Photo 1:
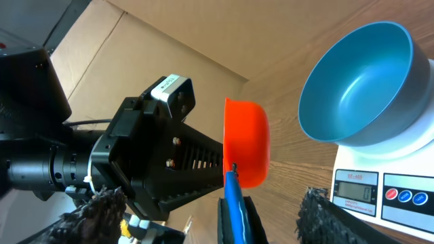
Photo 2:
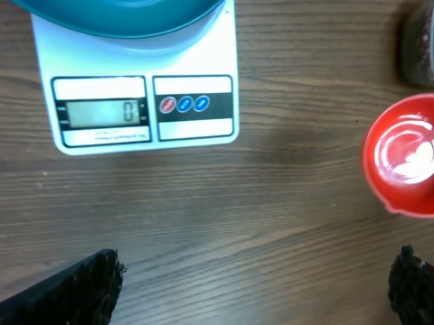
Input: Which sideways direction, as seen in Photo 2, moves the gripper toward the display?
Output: left
